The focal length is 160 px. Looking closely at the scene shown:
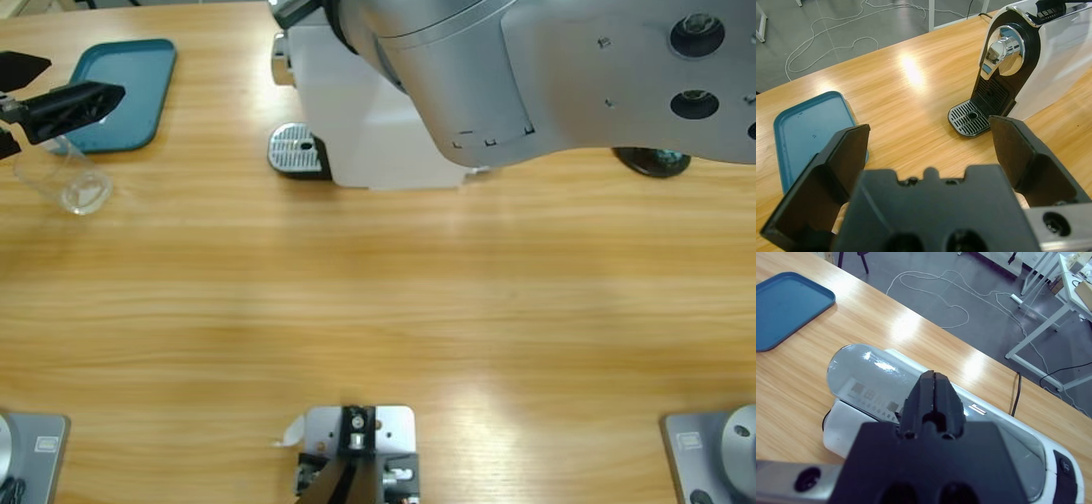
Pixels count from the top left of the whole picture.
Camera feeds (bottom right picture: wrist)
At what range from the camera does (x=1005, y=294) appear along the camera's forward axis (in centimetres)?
239.1

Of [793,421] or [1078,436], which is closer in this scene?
[793,421]

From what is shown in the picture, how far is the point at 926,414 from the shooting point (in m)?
0.07

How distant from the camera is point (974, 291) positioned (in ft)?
7.01

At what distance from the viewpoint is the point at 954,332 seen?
1.61 meters

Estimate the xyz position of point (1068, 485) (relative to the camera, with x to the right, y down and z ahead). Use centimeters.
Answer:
(10.2, 7.3, 10.9)

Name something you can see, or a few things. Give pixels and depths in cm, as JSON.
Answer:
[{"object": "floor", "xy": [955, 301], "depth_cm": 188.3}]

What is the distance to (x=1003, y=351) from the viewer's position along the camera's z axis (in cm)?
170.3

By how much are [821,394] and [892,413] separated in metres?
0.27

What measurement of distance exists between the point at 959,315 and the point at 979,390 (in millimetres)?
1614

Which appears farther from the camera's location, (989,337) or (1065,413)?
(989,337)

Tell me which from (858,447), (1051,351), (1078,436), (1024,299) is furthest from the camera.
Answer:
(1024,299)

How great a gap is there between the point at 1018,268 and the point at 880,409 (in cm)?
385.7

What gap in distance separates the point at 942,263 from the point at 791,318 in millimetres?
2548

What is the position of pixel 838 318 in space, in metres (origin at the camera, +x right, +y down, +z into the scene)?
(-0.225, -0.167, 0.387)

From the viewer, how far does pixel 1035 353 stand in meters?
1.89

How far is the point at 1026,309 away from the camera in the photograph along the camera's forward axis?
234.8 centimetres

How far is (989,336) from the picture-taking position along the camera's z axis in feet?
5.77
